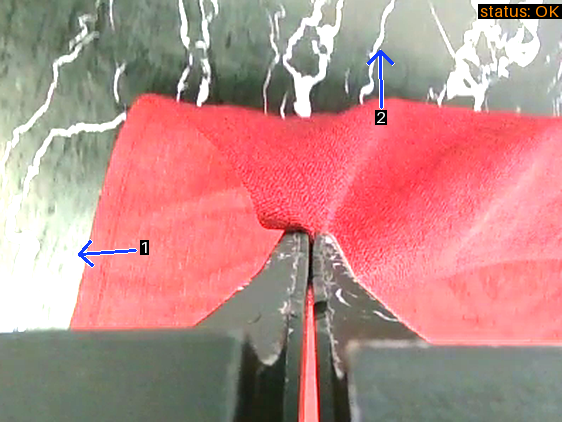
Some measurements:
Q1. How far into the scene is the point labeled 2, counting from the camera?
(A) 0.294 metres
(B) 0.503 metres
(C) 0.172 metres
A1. (A) 0.294 metres

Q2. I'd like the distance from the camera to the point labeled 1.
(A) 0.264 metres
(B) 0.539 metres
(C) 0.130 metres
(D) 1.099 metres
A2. (A) 0.264 metres

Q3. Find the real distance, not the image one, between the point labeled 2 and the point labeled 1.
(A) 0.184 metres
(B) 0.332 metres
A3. (A) 0.184 metres

